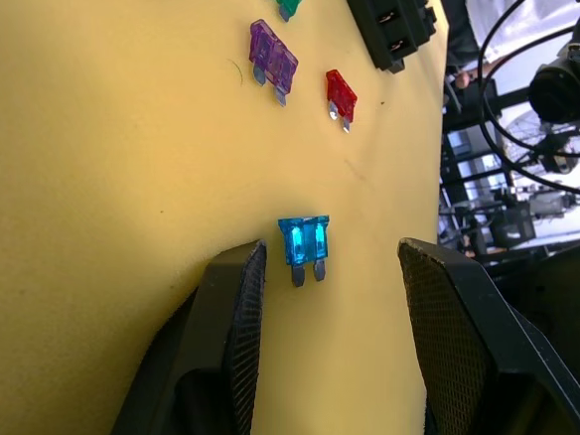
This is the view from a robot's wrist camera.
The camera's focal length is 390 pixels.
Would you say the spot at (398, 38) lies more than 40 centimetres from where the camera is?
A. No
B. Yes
A.
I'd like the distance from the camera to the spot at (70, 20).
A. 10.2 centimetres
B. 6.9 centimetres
B.
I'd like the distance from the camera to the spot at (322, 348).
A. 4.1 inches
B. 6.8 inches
A.
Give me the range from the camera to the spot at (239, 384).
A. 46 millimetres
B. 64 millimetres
B.
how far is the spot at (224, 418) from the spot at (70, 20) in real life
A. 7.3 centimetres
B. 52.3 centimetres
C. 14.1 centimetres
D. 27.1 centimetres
A.
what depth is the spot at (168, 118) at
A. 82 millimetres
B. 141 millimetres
A.
